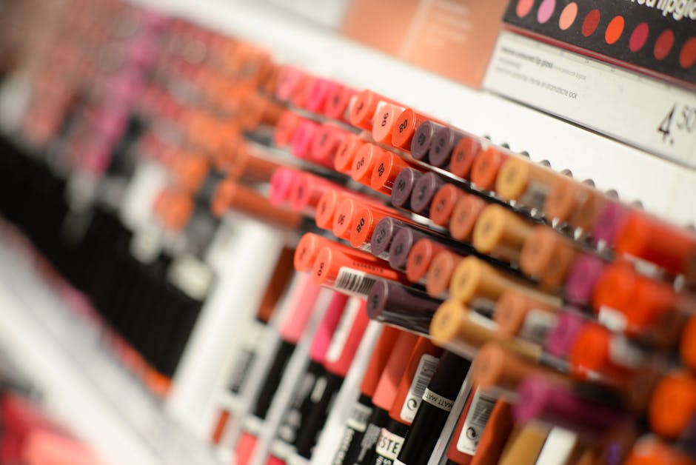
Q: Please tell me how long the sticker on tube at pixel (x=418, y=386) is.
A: 3.1 centimeters
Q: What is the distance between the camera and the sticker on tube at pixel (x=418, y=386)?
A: 55.2 centimeters
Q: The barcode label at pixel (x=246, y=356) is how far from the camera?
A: 70.0 centimeters
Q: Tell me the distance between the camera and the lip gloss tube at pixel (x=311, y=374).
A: 62.8 centimeters
